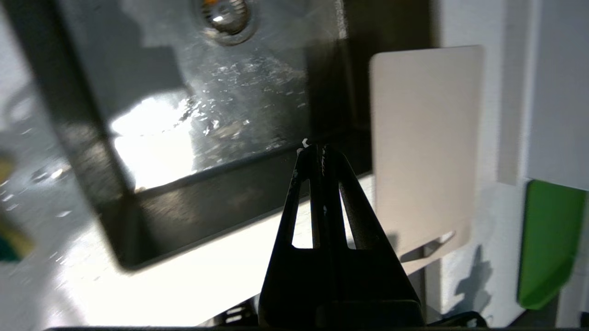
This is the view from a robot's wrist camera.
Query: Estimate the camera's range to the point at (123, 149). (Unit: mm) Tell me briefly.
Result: Roughly 470 millimetres from the viewpoint.
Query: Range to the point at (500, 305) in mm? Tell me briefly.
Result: I'd estimate 728 millimetres.
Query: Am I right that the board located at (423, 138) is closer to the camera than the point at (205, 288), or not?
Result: No.
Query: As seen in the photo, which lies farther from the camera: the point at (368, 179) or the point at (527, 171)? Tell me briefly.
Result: the point at (527, 171)
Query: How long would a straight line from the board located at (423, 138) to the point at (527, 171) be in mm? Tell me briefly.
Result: About 267 millimetres.
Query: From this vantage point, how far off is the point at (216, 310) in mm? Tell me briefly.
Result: The depth is 355 millimetres.
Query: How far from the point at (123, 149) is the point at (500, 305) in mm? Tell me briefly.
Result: I'd say 893 millimetres.
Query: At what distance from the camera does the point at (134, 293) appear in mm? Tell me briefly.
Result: Roughly 310 millimetres.
